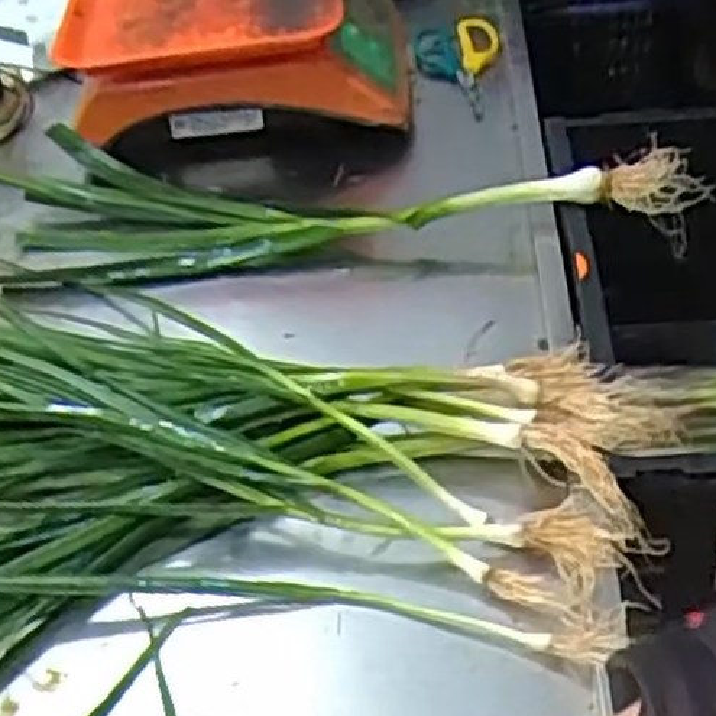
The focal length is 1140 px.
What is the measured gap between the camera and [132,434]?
68.2cm

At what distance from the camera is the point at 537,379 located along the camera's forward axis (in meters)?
0.69

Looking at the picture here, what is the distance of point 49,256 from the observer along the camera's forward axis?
0.92 m

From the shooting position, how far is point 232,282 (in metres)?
0.88

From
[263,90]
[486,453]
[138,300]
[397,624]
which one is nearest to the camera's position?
[397,624]

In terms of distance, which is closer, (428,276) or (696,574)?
(696,574)

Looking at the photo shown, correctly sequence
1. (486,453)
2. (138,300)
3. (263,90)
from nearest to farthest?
(486,453), (138,300), (263,90)

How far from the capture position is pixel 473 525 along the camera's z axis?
0.66 metres

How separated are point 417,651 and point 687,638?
0.29m

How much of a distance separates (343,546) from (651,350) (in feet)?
1.59

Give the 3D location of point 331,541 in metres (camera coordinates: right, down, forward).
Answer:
(-0.016, 0.115, 0.707)

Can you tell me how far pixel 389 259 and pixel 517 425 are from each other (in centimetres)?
24.5

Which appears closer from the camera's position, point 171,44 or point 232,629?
point 232,629

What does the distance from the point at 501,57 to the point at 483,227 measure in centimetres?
25.8

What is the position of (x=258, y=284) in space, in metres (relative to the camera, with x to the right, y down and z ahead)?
(-0.077, -0.057, 0.889)

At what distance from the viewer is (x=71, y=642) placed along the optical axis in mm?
654

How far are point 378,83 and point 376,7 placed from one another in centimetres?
14.5

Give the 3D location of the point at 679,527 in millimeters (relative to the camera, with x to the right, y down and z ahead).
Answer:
(197, 104, 692)

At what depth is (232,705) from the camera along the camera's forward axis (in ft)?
1.98

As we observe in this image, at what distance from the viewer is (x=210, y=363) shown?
28.83 inches

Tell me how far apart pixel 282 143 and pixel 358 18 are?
13.8 cm

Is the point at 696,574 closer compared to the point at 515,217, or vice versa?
the point at 696,574

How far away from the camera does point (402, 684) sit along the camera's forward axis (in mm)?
600
